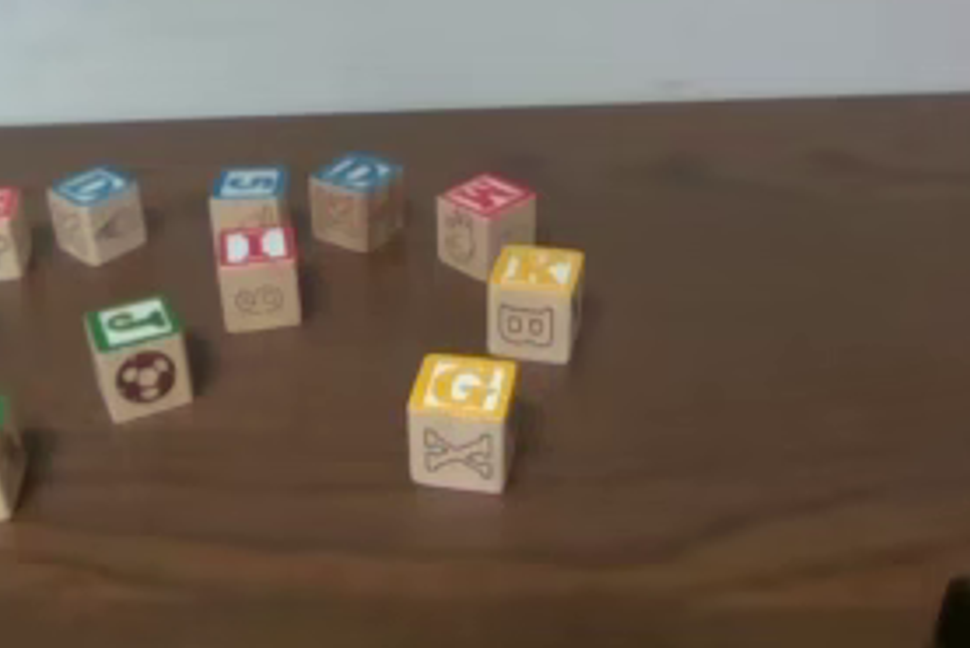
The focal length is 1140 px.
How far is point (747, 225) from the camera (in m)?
0.485
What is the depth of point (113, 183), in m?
0.492
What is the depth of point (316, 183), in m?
0.485
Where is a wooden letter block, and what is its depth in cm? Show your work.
Pixel: (460, 397)
Edge pixels: (454, 489), (465, 360)
Span in the image = sqrt((465 - 454)**2 + (489 - 360)**2) = 129 px
True span ~ 4.0 cm
Depth = focal length * true span / span in the image = 1140 * 4.0 / 129 = 35.3 cm
